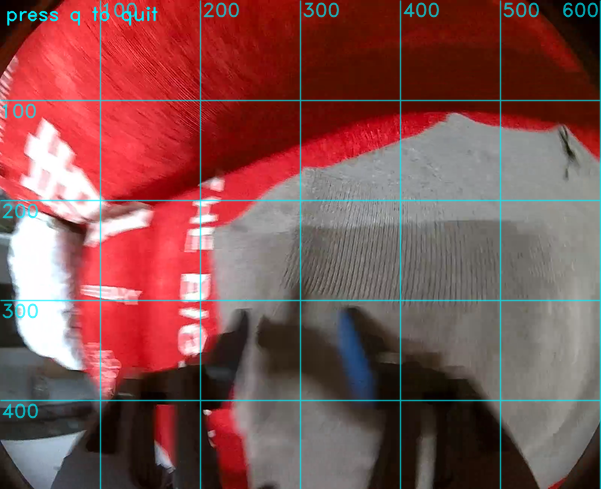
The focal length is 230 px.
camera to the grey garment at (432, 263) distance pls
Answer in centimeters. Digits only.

10.9

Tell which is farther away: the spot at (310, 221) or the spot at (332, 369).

spot at (310, 221)

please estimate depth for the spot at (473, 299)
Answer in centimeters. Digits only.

9.3

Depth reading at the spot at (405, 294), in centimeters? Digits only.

11.2

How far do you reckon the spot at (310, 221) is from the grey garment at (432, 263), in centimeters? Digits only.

7.8

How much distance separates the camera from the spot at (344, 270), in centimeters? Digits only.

13.1

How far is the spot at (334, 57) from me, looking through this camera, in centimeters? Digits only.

9.4

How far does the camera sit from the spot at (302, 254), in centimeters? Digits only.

14.2

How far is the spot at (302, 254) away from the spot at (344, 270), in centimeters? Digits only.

2.8

